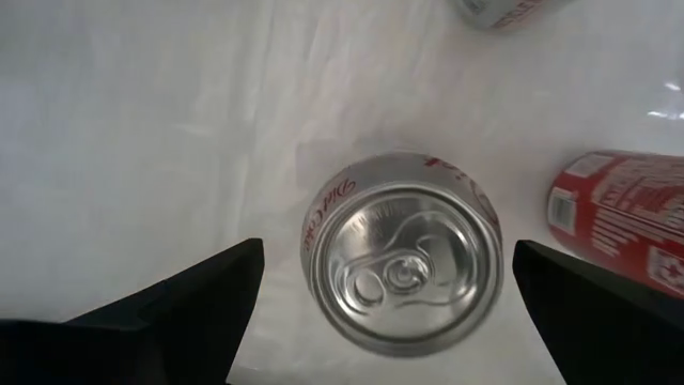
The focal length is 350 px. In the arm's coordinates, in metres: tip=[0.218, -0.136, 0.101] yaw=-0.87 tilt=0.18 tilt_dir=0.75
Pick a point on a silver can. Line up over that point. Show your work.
Silver can: at (403, 255)
Where the gripper would land: (377, 256)
Gap right in the picture ≈ 0.007 m
Gap up in the picture ≈ 0.005 m
Picture right, in the arm's axes = (cos(yaw), sin(yaw)) = (cos(-0.87), sin(-0.87)) = (0.645, -0.764)
Picture up, in the arm's axes = (-sin(yaw), cos(yaw)) = (0.764, 0.645)
Move = gap right × picture right + gap up × picture up = 0.007 × (0.645, -0.764) + 0.005 × (0.764, 0.645) = (0.008, -0.002) m
Target = tip + move = (0.218, -0.136) + (0.008, -0.002) = (0.226, -0.138) m
Distance to move = √(0.008² + (-0.002)²) = 0.008 m
Already lined up (within 0.02 m)? 0.008 < 0.02, so yes
